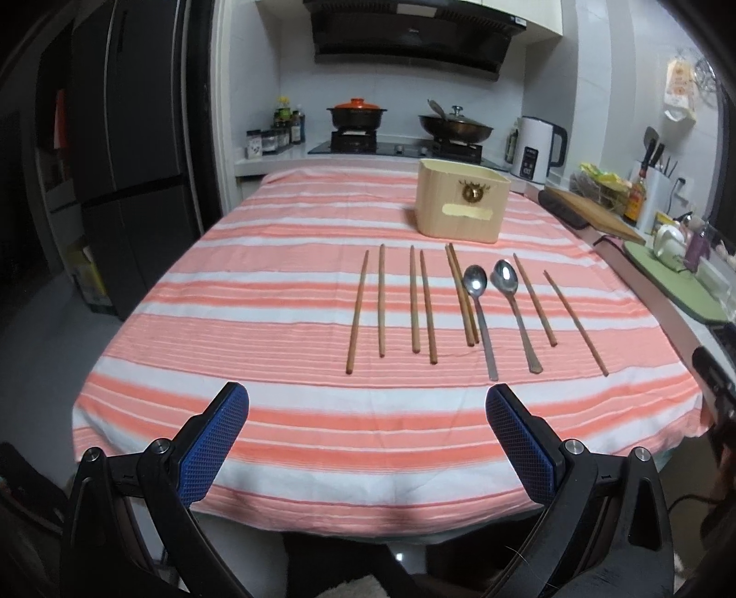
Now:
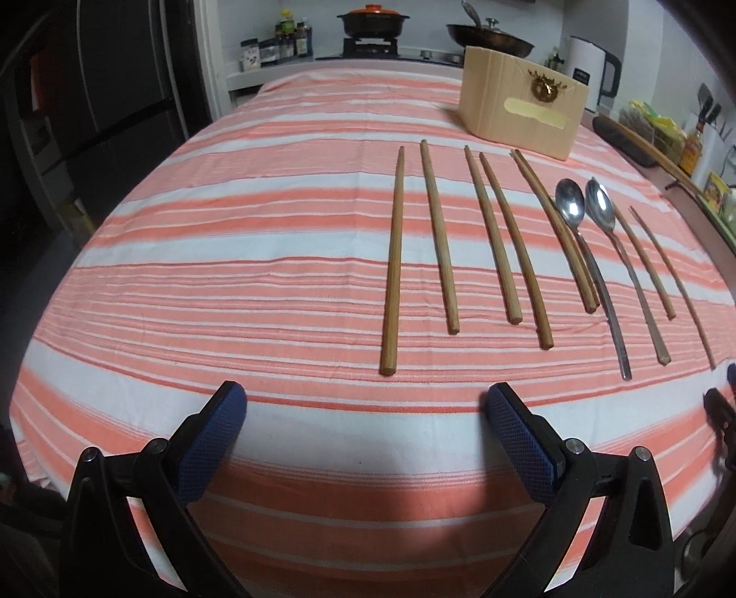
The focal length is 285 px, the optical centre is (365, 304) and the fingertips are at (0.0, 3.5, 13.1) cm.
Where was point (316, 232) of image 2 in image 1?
[314, 309]
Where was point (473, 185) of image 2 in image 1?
[409, 276]
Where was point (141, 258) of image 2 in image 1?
[204, 315]
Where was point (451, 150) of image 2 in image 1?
[401, 250]
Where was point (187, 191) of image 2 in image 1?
[227, 274]
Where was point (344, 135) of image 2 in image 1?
[330, 239]
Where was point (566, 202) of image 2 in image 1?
[471, 281]
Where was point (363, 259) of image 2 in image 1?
[339, 323]
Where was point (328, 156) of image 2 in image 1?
[320, 258]
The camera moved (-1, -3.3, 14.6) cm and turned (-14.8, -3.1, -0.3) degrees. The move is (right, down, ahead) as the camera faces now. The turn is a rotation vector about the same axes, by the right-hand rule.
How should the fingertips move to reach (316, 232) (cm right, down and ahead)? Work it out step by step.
Same point in image 1: (314, 309)
Lens distortion: too large to triangulate
Depth by eye ≈ 17.0 cm
Right of the camera = (x - centre x) · depth / focal length = (316 - 365) · 17.0 / 285 = -2.9 cm
Down from the camera = (y - centre y) · depth / focal length = (232 - 304) · 17.0 / 285 = -4.3 cm
Offset = (right, down, depth) - fingertips = (-2.9, -4.3, 17.0) - (0.0, 3.5, 13.1) = (-2.9, -7.8, 3.9) cm
If I closed now, would that point be between the fingertips? no
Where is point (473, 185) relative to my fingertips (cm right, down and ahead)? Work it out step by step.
Same point in image 1: (409, 276)
Lens distortion: too large to triangulate
Depth by eye ≈ 21.5 cm
Right of the camera ≈ 9.2 cm
Down from the camera ≈ -10.2 cm
Offset = (right, down, depth) - fingertips = (9.2, -10.2, 21.5) - (0.0, 3.5, 13.1) = (9.2, -13.7, 8.4) cm
If I closed now, would that point be between the fingertips? no
